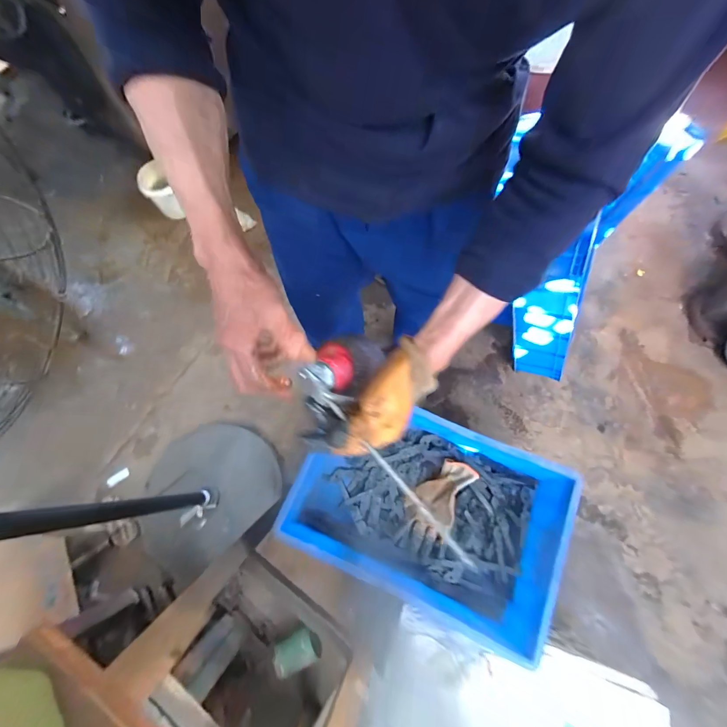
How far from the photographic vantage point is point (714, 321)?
1.24 metres

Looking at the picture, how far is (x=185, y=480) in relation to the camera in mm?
1043

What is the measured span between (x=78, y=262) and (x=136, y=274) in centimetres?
46.9

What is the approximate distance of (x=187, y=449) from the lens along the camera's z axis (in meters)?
1.10

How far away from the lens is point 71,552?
1.01 meters

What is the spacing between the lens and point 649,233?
1447 millimetres

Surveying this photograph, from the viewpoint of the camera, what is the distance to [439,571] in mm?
726

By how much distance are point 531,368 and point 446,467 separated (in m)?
0.58

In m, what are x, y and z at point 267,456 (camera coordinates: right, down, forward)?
(-0.320, 0.311, 1.107)

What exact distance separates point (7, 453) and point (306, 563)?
1250mm

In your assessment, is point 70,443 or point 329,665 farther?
point 70,443

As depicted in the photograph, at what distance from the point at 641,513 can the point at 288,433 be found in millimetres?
1146

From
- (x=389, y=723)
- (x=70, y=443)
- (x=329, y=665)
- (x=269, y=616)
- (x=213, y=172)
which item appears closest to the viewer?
(x=213, y=172)

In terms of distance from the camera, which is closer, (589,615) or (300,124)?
(300,124)

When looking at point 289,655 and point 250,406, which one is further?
point 250,406

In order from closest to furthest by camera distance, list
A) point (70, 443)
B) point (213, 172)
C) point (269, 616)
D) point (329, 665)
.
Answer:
point (213, 172), point (329, 665), point (269, 616), point (70, 443)

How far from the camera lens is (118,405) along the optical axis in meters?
1.25

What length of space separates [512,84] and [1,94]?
238.6cm

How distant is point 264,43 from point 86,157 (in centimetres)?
202.6

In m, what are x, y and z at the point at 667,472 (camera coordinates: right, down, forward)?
(0.955, 0.343, 1.045)

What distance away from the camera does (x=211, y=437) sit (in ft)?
3.68

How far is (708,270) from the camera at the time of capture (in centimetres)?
135.7

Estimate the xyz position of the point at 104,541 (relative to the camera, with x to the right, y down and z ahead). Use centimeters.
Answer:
(-80.5, 55.4, 103.0)
